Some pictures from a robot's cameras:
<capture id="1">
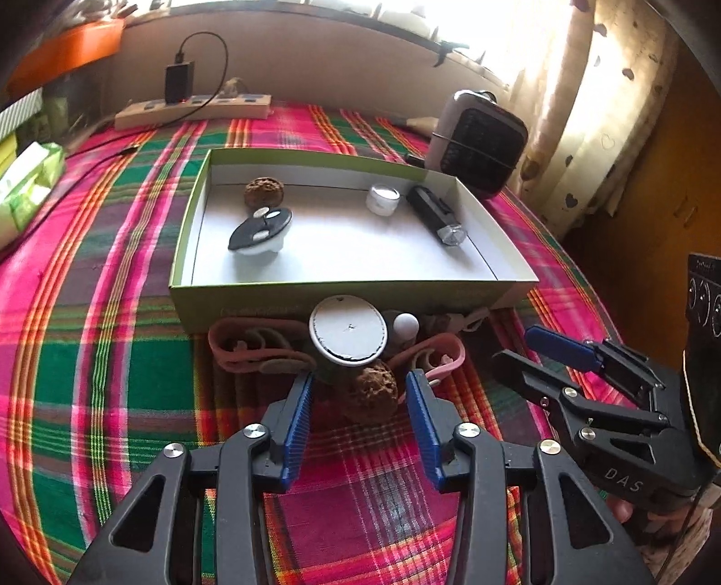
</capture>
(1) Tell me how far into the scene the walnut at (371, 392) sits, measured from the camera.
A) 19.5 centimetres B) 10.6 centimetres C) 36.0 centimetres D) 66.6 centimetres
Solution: B)
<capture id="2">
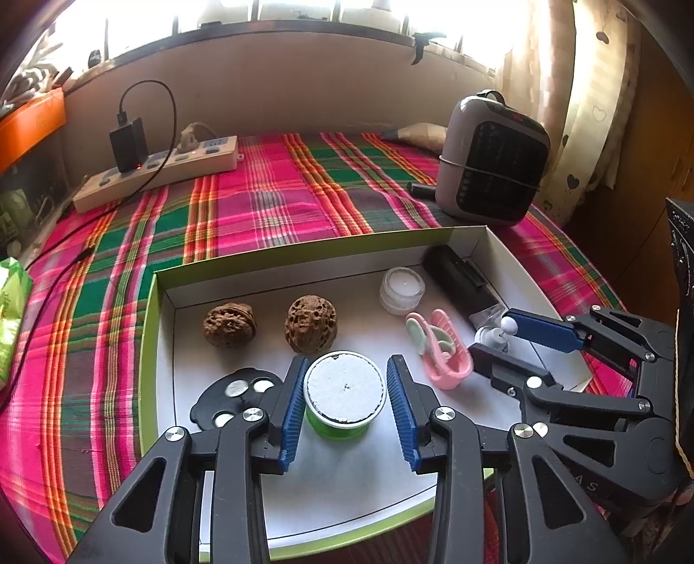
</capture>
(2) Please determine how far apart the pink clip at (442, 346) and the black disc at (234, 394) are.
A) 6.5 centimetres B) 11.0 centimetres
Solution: B)
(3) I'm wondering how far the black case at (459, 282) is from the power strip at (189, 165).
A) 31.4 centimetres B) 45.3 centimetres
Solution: A)
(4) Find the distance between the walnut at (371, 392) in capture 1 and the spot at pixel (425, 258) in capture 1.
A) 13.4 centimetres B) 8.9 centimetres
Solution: A)
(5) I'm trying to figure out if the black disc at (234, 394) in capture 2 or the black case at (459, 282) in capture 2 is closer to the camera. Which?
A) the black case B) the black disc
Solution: B)
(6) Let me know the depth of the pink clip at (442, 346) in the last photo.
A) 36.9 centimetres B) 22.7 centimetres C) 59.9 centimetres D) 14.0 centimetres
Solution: D)
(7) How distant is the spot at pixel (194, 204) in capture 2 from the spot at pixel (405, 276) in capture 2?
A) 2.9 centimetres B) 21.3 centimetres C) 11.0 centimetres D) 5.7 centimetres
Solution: B)
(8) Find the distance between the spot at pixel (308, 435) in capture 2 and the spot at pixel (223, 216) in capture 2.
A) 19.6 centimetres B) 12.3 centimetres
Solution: A)
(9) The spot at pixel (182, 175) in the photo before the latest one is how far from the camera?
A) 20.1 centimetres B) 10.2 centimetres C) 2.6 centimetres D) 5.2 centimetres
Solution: A)
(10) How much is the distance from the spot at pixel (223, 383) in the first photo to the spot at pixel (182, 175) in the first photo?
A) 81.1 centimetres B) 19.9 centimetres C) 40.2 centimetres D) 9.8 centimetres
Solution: B)
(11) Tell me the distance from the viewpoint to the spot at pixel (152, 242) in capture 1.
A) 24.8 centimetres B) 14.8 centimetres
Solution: B)
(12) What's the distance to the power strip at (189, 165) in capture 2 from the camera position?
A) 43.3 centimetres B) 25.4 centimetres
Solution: B)
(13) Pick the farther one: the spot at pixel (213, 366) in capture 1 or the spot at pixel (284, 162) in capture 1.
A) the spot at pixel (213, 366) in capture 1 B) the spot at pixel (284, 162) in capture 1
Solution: B)
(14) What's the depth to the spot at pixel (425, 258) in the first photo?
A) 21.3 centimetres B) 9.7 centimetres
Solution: A)
